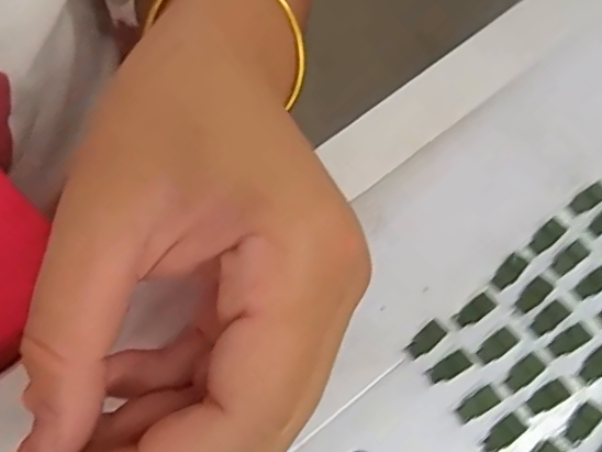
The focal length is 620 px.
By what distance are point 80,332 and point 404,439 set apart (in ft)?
0.355

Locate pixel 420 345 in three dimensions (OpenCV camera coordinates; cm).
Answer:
(3.9, 4.0, 20.1)

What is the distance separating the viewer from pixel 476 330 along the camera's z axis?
201 millimetres

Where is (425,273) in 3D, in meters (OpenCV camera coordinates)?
(0.043, 0.017, 0.213)

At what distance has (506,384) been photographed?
7.67 inches

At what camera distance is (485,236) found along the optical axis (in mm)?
218

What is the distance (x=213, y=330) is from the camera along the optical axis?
0.164m

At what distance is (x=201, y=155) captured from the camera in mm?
143

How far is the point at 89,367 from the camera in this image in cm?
13.1

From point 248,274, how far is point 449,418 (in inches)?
3.94

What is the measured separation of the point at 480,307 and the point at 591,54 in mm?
118

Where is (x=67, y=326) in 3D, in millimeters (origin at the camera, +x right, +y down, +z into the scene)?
(-50, 22, 131)

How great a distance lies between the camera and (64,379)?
0.425ft

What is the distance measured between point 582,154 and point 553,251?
0.044 meters

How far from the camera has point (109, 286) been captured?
134 millimetres

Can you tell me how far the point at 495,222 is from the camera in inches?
8.68
